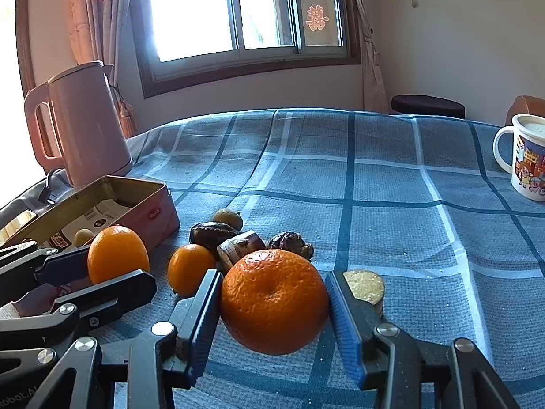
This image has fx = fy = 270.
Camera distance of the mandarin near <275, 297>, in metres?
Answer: 0.098m.
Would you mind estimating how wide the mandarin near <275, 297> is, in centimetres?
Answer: Around 4.3cm, I'd say.
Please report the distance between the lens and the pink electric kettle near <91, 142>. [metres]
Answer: 0.395m or so.
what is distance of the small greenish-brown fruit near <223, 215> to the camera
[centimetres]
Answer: 24.9cm or so.
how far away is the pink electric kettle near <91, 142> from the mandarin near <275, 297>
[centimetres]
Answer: My estimate is 46.4cm.
